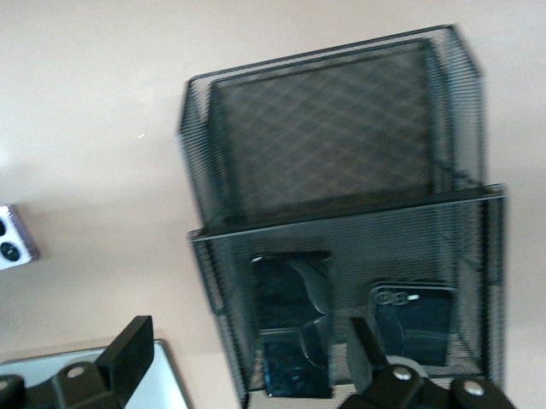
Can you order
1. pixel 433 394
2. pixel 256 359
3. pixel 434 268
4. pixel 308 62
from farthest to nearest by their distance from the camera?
pixel 434 268 > pixel 256 359 > pixel 308 62 > pixel 433 394

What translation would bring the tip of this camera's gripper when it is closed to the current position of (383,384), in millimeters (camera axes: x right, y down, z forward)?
(44, -5, -64)

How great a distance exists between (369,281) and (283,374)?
5.05 inches

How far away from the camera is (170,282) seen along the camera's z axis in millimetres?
471

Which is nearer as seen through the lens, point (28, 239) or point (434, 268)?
point (434, 268)

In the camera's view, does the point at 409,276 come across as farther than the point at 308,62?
No

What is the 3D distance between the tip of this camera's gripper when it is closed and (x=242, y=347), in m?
0.214

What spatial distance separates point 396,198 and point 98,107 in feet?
1.264

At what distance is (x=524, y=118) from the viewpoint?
0.367 metres

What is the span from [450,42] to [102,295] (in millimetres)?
537

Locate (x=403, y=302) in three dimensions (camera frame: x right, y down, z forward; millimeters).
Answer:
(113, 85, 290)

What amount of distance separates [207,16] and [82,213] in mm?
306

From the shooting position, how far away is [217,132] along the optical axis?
37.4cm

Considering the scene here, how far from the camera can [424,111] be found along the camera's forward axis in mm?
371

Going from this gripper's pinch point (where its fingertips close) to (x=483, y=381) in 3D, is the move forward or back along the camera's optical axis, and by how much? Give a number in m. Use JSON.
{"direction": "back", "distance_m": 0.066}

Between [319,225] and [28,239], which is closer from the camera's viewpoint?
[319,225]

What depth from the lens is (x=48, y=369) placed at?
0.532m

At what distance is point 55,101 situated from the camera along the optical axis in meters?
0.411

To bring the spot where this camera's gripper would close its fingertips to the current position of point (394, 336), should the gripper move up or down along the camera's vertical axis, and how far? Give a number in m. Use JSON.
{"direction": "down", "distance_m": 0.060}

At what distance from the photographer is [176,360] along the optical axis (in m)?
0.512

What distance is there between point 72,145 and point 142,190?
0.350ft

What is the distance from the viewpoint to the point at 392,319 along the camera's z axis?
0.296m

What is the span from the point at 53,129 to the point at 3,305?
1.003 ft

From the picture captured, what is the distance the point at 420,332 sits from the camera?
0.971 ft

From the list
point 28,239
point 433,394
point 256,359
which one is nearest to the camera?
point 433,394

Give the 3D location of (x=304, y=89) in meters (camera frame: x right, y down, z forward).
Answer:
(0.033, -0.132, 0.376)

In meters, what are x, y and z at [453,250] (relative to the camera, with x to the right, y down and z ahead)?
(0.198, 0.050, 0.364)
